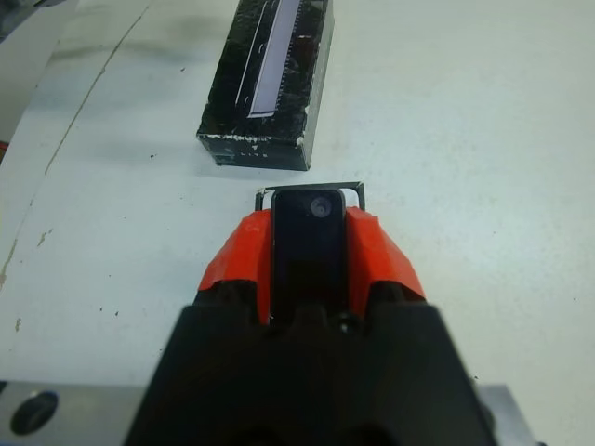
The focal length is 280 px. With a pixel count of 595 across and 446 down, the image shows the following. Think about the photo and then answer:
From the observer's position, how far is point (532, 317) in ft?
0.381

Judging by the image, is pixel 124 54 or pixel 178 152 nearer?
pixel 178 152

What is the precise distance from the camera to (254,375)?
0.159 ft

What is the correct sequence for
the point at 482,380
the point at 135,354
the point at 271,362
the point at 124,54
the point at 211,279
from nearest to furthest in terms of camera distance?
the point at 271,362, the point at 211,279, the point at 482,380, the point at 135,354, the point at 124,54

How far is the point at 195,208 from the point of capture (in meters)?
0.152

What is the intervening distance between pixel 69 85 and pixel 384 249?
25.2 cm

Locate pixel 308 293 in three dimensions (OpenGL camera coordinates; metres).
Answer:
(0.001, -0.020, -0.104)

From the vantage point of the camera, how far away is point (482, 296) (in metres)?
0.121

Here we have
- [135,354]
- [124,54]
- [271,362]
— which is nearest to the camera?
[271,362]

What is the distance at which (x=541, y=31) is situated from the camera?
0.161m

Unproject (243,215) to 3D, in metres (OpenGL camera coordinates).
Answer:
(-0.034, 0.014, -0.148)

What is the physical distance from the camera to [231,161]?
15.2 centimetres

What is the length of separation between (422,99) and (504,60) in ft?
0.180

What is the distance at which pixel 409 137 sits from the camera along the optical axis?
0.150 metres

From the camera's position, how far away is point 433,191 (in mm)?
139

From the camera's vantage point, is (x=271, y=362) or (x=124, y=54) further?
(x=124, y=54)

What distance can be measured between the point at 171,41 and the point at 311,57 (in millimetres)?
123

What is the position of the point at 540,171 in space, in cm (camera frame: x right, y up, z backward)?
(11.5, 3.4, -13.5)

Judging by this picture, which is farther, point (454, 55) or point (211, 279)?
point (454, 55)

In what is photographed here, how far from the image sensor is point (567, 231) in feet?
0.409

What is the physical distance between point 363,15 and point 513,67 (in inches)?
3.89

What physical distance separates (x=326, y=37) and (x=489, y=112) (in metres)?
0.101

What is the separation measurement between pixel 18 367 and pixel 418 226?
0.704 feet
